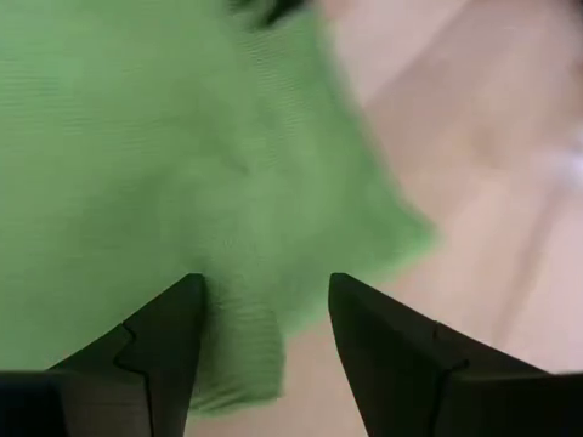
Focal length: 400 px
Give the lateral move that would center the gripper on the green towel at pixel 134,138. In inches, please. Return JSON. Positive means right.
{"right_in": -1.9}
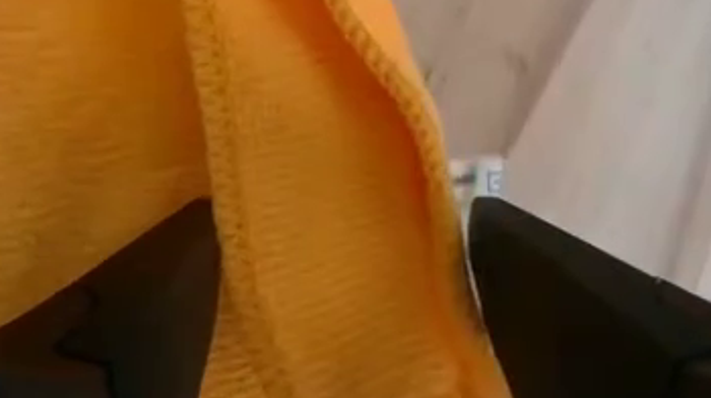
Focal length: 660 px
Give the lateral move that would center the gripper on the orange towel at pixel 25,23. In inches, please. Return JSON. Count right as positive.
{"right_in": -2.0}
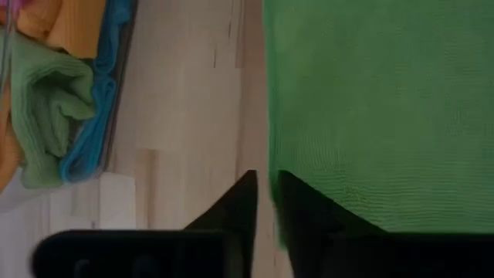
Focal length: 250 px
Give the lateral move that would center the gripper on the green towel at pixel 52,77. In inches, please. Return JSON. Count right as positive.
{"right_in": -5.8}
